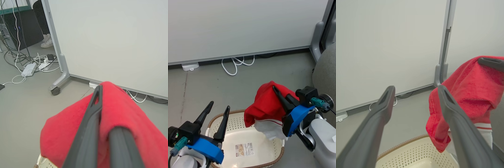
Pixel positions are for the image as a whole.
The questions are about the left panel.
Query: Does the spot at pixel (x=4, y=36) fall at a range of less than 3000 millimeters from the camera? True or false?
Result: true
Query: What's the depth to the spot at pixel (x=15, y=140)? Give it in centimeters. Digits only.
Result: 67.7
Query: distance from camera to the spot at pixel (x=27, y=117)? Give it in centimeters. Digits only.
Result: 79.1
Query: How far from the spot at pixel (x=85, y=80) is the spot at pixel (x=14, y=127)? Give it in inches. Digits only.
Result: 22.1
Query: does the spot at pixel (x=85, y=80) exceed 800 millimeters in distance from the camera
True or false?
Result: true
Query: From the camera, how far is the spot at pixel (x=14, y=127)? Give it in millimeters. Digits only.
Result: 746
